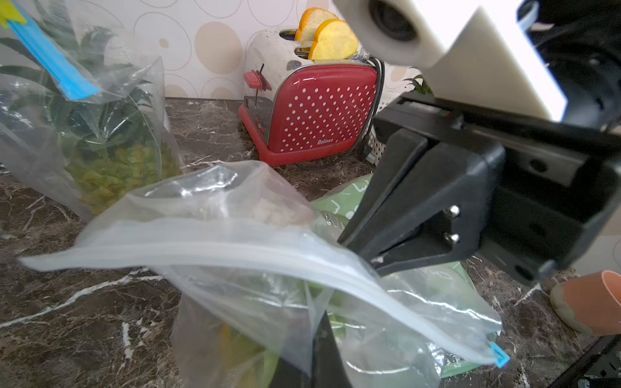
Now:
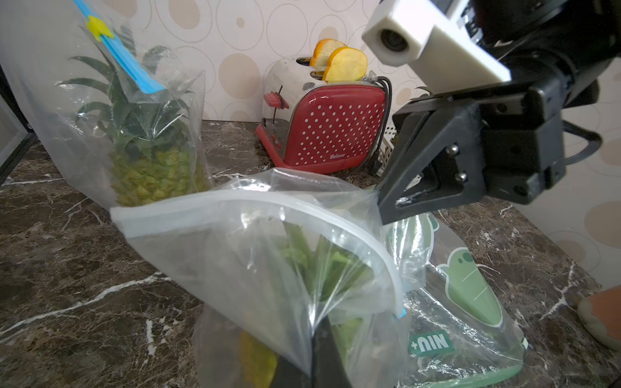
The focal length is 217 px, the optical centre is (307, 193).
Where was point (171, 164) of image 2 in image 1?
[136, 162]
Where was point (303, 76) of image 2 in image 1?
[287, 53]
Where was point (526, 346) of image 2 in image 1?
[499, 333]
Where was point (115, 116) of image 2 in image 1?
[54, 116]
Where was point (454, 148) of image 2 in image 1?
moved
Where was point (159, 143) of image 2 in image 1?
[116, 142]
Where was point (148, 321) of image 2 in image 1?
[125, 324]
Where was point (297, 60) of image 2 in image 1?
[280, 33]
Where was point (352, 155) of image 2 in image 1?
[341, 140]
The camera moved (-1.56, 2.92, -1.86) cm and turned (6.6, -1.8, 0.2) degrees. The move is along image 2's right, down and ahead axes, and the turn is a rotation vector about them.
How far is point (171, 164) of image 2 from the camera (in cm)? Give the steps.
In image 1: (136, 162)
Lens distortion: small
With the camera's turn undone = (136, 162) rotated by (-6.6, 1.8, -0.2) degrees = (148, 188)
Parallax in y = 188 - 164 = 24 px
Pixels from centre = 188 - 193 = -5 px
Depth = (focal length * move down - pixels from centre * move ahead) / parallax = (217 * 2.92 - (-5) * (-1.86)) / 24 = (633.64 - 9.3) / 24 = 624.34 / 24 = 26.0 cm
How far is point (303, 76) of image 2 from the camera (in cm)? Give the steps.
In image 1: (287, 53)
Lens distortion: small, but non-square pixels can throw off triangulation
Estimated depth: about 40.7 cm
